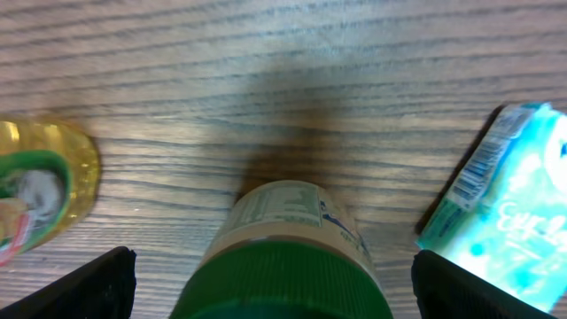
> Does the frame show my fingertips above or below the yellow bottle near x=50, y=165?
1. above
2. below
2.
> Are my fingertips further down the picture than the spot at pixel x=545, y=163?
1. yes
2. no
1.
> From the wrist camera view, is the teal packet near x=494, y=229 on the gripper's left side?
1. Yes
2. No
2.
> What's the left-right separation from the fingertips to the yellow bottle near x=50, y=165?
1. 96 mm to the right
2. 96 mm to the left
2.
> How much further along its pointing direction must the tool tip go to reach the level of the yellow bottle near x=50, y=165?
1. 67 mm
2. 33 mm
2.
